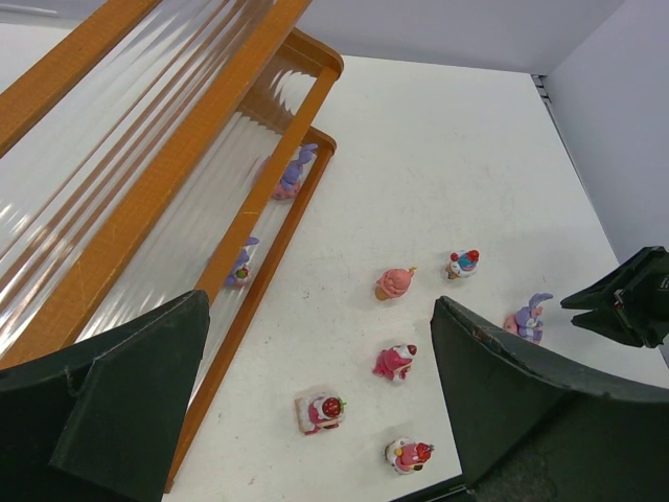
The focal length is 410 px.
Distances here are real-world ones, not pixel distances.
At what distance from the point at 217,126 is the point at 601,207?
877 mm

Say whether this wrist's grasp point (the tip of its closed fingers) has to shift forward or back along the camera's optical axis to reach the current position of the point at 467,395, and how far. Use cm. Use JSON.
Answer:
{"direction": "back", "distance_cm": 4.1}

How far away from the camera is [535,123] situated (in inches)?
34.16

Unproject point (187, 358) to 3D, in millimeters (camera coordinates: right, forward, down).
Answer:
(-46, 129, 32)

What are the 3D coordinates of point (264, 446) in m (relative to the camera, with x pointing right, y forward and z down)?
(-0.077, 0.466, 0.217)

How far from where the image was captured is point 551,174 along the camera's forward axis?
820mm

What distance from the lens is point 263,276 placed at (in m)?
0.524

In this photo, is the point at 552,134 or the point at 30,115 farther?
the point at 552,134

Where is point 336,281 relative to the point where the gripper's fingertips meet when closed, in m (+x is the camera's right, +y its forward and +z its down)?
(0.010, 0.422, 0.019)

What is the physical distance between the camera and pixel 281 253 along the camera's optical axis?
1.793 ft

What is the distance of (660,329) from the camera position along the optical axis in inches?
18.49

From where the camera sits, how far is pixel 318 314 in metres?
0.545

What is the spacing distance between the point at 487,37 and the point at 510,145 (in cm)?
22.3

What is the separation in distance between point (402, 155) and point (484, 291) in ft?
0.863

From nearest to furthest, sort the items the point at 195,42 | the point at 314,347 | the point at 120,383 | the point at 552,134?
the point at 120,383 < the point at 195,42 < the point at 314,347 < the point at 552,134

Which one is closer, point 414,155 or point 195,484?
point 195,484

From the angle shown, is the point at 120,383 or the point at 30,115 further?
the point at 30,115

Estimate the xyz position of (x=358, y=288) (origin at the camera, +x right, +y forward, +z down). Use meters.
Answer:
(0.036, 0.579, 0.045)

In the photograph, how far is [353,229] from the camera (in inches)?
24.14

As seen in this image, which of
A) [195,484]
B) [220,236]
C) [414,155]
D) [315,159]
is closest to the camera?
[220,236]

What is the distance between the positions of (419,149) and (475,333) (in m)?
0.661

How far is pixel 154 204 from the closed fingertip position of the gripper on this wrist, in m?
0.136

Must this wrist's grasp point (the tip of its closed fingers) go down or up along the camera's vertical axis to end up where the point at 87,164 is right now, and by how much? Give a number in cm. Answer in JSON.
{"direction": "up", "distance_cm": 7.1}

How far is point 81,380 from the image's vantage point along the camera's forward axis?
75 mm

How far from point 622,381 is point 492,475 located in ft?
0.118

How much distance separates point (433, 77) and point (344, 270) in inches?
18.64

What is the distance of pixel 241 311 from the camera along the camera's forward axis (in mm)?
501
